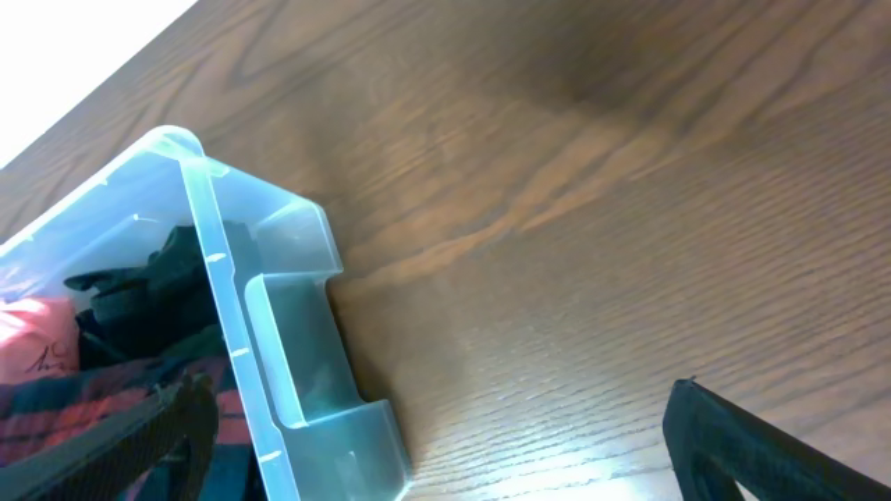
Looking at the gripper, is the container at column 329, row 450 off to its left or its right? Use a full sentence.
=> In the photo, the container at column 329, row 450 is found to the left of the gripper.
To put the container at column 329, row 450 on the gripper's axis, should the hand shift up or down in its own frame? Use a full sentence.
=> In gripper coordinates, the vertical direction toward the container at column 329, row 450 is down.
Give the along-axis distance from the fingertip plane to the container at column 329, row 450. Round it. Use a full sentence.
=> The approach depth from the fingertips to the container at column 329, row 450 is about 4 in.
